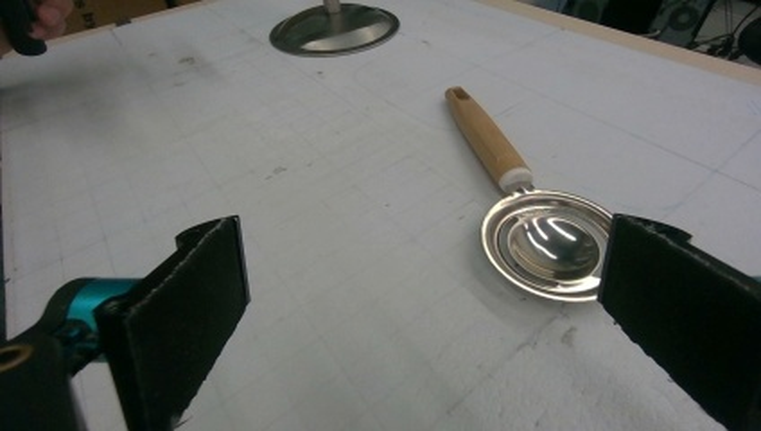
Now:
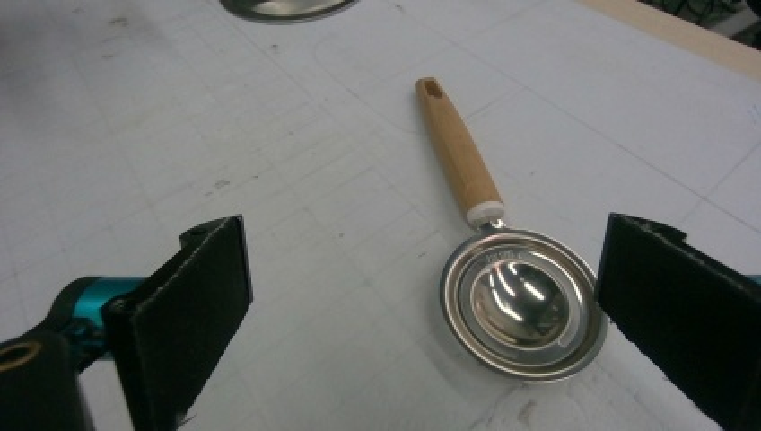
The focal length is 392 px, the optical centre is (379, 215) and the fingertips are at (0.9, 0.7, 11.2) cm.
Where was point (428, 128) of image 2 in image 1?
[459, 124]
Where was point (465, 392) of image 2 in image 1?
[510, 321]
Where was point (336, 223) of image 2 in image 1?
[382, 196]
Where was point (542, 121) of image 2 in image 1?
[560, 118]
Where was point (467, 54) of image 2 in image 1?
[488, 72]
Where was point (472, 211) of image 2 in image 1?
[503, 177]
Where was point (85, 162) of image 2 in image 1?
[161, 157]
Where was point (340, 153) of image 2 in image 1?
[382, 146]
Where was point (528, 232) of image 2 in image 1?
[555, 194]
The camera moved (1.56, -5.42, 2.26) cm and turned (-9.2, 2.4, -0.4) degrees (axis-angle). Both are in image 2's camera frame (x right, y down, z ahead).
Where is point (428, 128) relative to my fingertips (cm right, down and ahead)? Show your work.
In image 1: (459, 124)
Lens distortion: small
With the camera's turn undone = (459, 124) rotated by (9.2, -2.4, 0.4) degrees = (447, 56)
Disparity in y = 56 − 128 = -72 px
Pixels from centre = 56 − 215 = -159 px
Depth = (focal length × move down − pixels from centre × move ahead) ÷ disparity = (392 × (-5.42) − (-159) × 2.26) ÷ (-72) = (-2124.64 − (-359.34)) ÷ (-72) = -1765.3 ÷ (-72) = 24.5 cm
Right of the camera = (x − centre x) × depth ÷ focal length = (428 − 379) × 24.5 ÷ 392 = 3.1 cm
Down from the camera = (y − centre y) × depth ÷ focal length = (128 − 215) × 24.5 ÷ 392 = -5.4 cm
Offset = (right, down, depth) − fingertips = (3.1, -5.4, 24.5) − (0.9, 0.7, 11.2) = (2.2, -6.1, 13.3) cm
Between the fingers? no
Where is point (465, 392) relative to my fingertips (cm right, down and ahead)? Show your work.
In image 1: (510, 321)
Lens distortion: small
With the camera's turn undone = (510, 321) rotated by (9.2, -2.4, 0.4) degrees = (488, 256)
Disparity in y = 256 − 392 = -136 px
Pixels from centre = 256 − 215 = 41 px
Depth = (focal length × move down − pixels from centre × move ahead) ÷ disparity = (392 × (-5.42) − 41 × 2.26) ÷ (-136) = (-2124.64 − 92.66) ÷ (-136) = -2217.3 ÷ (-136) = 16.3 cm
Right of the camera = (x − centre x) × depth ÷ focal length = (465 − 379) × 16.3 ÷ 392 = 3.6 cm
Down from the camera = (y − centre y) × depth ÷ focal length = (392 − 215) × 16.3 ÷ 392 = 7.4 cm
Offset = (right, down, depth) − fingertips = (3.6, 7.4, 16.3) − (0.9, 0.7, 11.2) = (2.7, 6.7, 5.1) cm
Between the fingers? no
